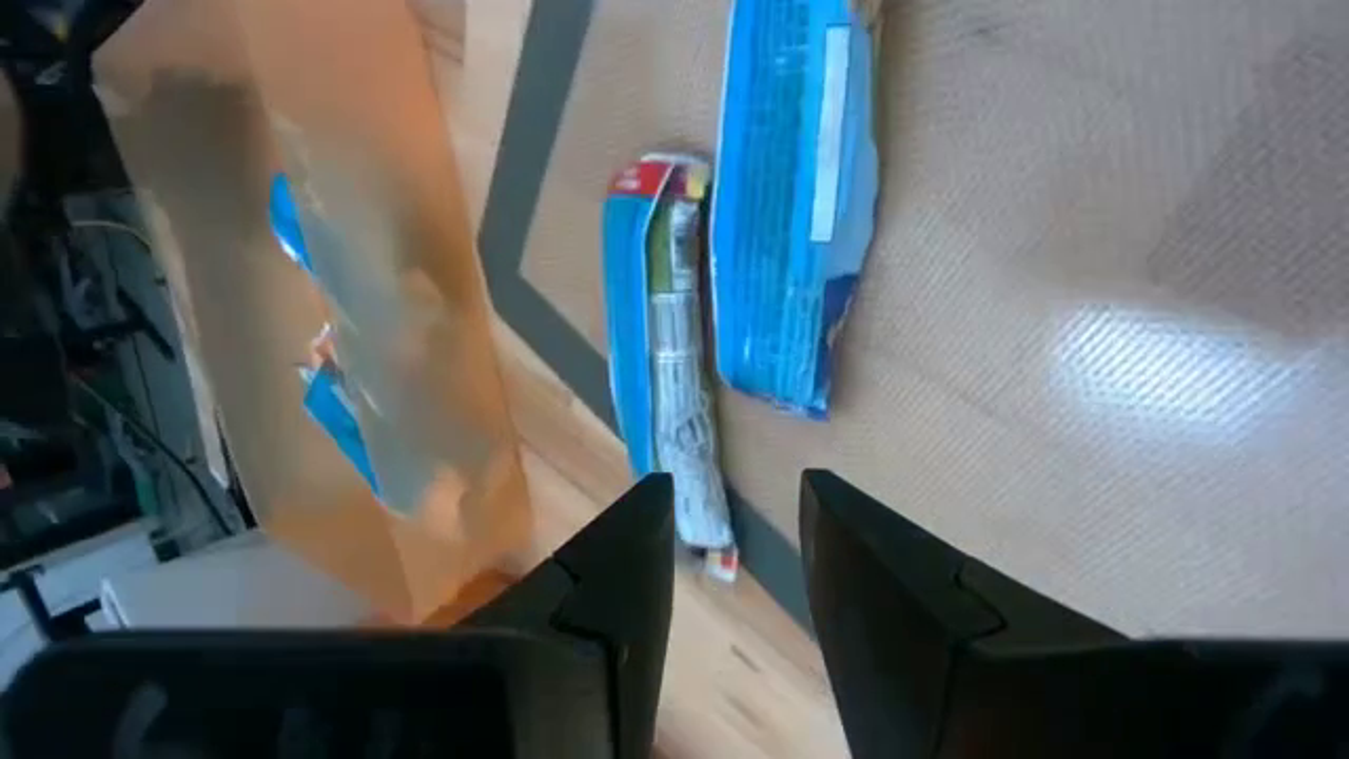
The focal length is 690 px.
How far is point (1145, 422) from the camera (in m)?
0.15
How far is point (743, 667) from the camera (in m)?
0.26
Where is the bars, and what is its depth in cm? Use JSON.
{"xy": [728, 275], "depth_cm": 17.9}
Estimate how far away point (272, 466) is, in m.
0.39
